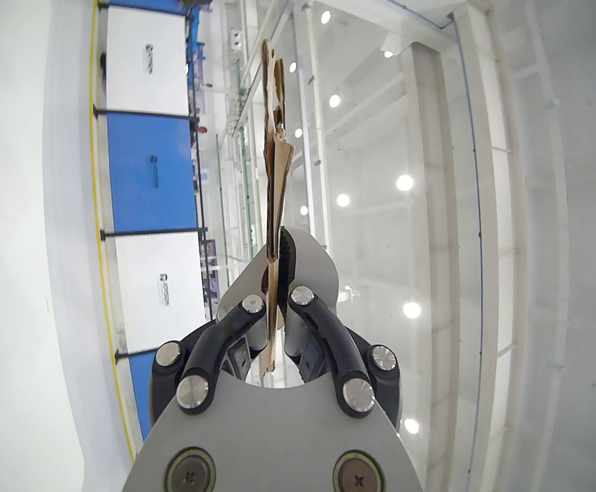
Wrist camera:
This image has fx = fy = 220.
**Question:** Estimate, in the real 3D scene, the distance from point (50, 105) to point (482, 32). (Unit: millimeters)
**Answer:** About 4422mm.

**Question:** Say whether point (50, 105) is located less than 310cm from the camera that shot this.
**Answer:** Yep.

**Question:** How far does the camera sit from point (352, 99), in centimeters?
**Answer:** About 428.0cm.

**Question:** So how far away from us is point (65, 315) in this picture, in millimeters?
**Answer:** About 1696mm.

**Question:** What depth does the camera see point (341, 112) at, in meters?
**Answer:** About 4.502m.

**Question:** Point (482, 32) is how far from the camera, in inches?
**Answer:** About 91.1in.

